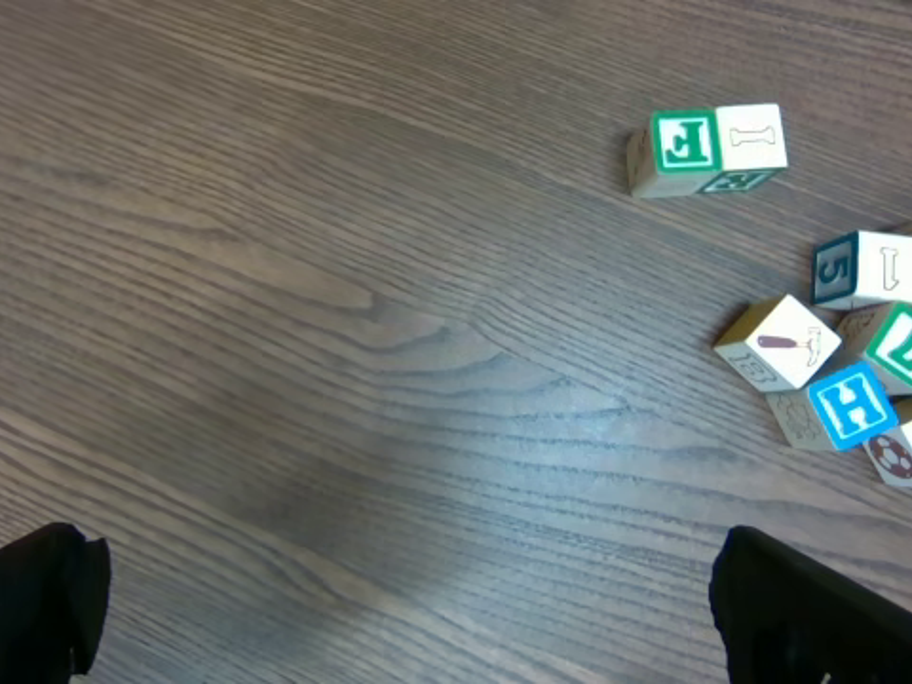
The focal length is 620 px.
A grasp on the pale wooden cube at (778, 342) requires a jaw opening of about 4cm.
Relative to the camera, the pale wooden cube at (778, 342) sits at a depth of 26cm.
